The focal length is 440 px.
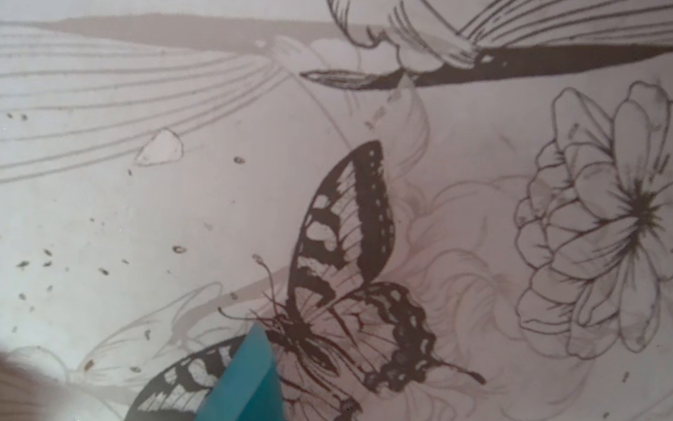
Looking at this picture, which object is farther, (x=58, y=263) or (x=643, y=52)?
(x=643, y=52)

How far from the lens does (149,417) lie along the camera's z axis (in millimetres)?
103

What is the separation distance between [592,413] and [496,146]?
72 mm

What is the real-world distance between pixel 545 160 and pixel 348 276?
5.5 centimetres

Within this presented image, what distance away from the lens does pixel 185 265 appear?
10.4 centimetres

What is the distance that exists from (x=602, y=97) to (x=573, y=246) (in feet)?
0.11

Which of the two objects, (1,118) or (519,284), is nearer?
(1,118)

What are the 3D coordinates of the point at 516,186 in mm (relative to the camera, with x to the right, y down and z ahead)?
(43, -5, 125)

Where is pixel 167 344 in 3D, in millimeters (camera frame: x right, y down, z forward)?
(-43, 31, 103)

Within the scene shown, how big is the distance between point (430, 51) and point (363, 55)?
0.053 feet

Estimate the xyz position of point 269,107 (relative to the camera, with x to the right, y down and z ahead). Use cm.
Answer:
(-1.7, -2.3, 10.9)

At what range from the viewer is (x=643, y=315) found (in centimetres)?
13.5

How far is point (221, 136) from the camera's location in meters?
0.11

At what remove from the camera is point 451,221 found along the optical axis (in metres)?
0.12

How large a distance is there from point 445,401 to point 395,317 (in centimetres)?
2.6

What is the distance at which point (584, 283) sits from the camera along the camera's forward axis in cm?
13.1

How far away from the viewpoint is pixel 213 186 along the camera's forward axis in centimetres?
10.6

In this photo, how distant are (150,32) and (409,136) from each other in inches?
2.61

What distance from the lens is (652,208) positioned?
13.4 cm

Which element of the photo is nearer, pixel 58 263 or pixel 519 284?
pixel 58 263

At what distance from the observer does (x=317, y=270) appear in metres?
0.11
